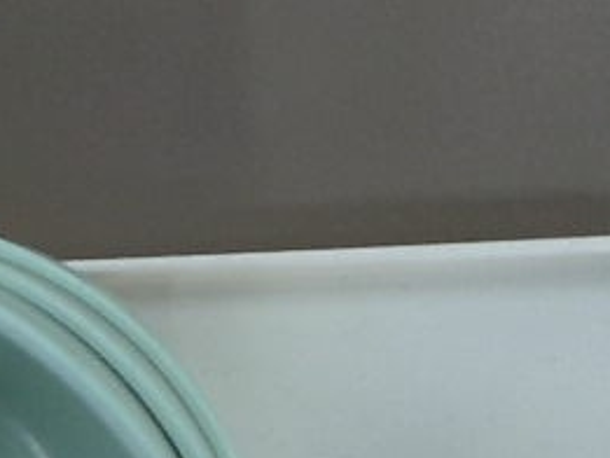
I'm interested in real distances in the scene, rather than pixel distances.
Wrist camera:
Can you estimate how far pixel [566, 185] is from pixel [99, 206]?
9.9 cm
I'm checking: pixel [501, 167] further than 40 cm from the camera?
no
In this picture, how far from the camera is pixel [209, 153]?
23.5 cm
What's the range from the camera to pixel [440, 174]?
23.6 cm
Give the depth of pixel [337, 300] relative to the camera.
23.6 cm
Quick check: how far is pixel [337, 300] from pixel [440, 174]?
3.5 cm
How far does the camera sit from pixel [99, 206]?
23.6 cm
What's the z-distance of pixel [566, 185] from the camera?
23.7 cm
